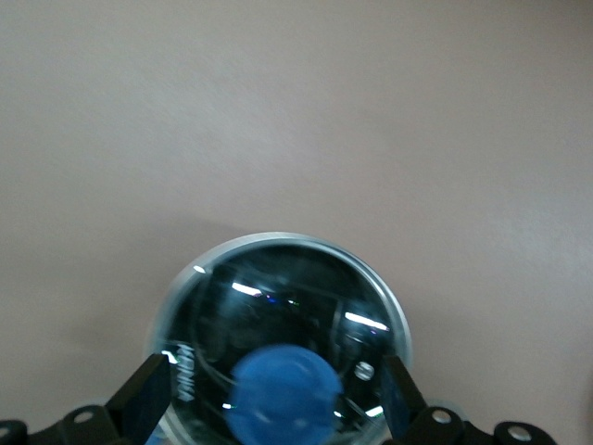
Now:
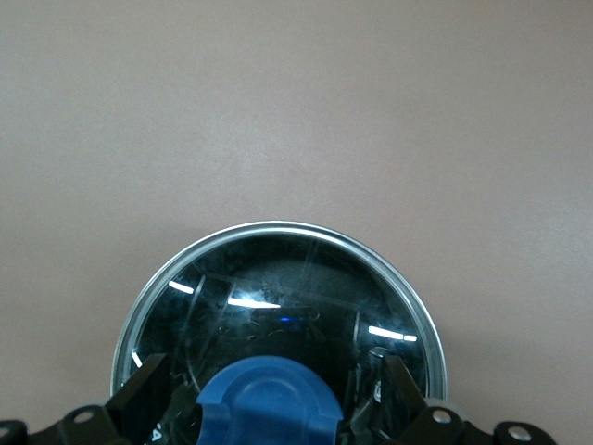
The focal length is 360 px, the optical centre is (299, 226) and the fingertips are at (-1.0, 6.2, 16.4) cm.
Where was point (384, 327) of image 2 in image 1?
[361, 315]
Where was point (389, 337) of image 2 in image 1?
[365, 324]
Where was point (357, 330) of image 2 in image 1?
[339, 316]
